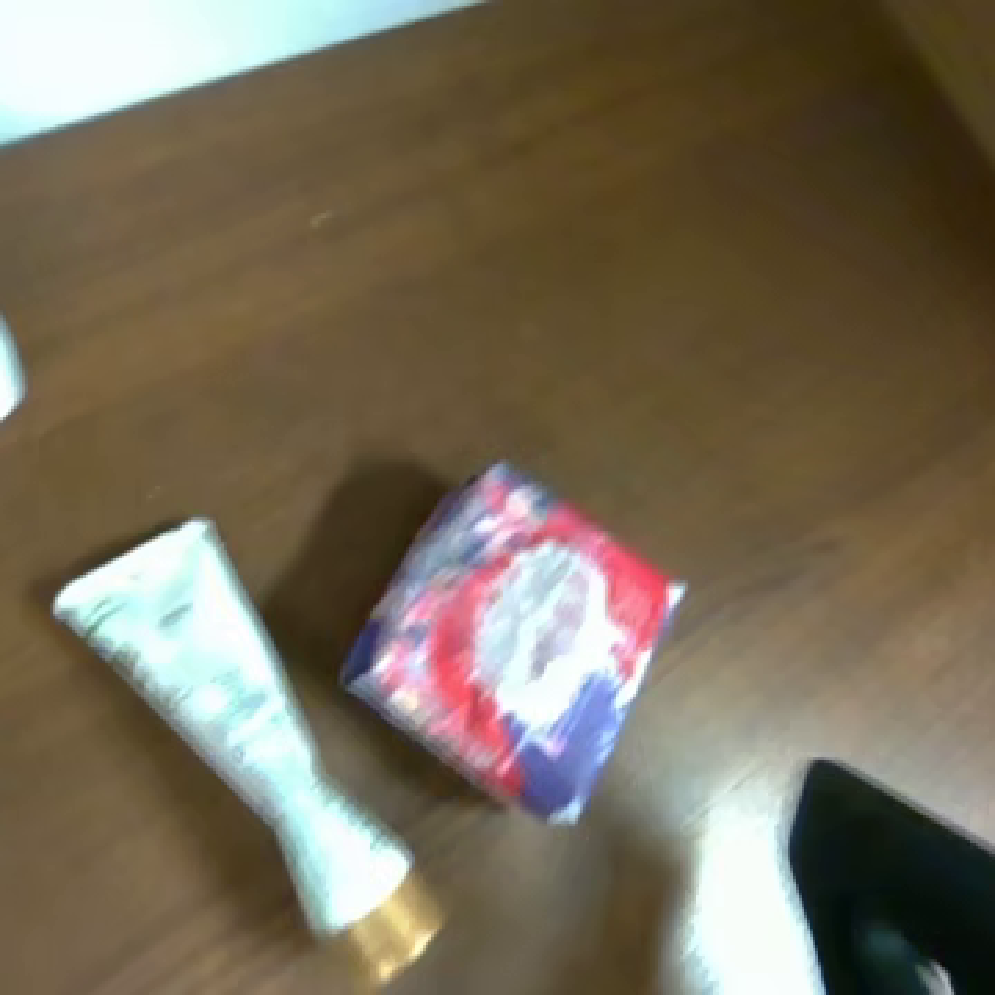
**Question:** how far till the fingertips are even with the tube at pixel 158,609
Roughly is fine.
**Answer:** approximately 27 cm

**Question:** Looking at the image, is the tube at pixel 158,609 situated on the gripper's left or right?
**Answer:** left

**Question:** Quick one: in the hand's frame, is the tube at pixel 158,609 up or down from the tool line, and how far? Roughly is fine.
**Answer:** down: 15 cm

